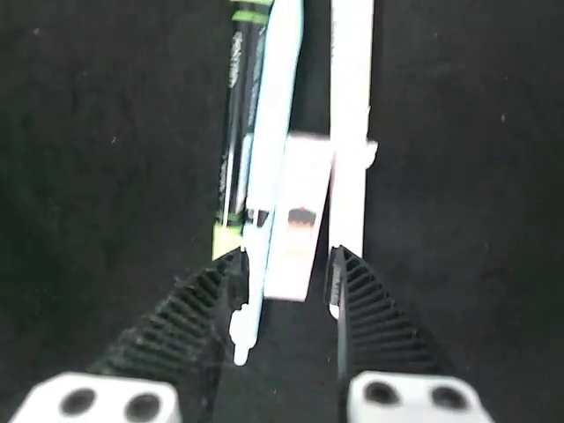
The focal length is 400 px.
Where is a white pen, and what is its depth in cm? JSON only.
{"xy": [352, 115], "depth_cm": 14.1}
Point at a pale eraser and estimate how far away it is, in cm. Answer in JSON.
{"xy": [300, 203], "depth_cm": 14.9}
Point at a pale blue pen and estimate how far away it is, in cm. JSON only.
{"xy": [274, 115], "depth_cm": 14.1}
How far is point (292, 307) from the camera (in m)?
0.176
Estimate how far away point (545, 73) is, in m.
0.135
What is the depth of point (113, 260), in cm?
17.1
